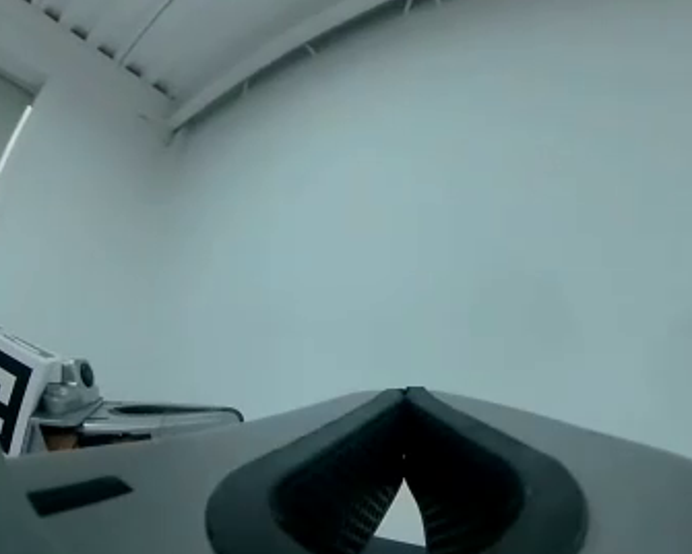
Operator: how far is the spot at (424,211) from the spot at (209,52) in real life
Round it.
Robot: 179 centimeters
Operator: So which is further, the spot at (333,151) or the spot at (647,251)?
Robot: the spot at (333,151)
Operator: What is the depth value of the spot at (434,251)? Round it.
Robot: 84 centimeters
Operator: How far from the camera would you say the spot at (536,226) is? Round it.
Robot: 69 centimeters
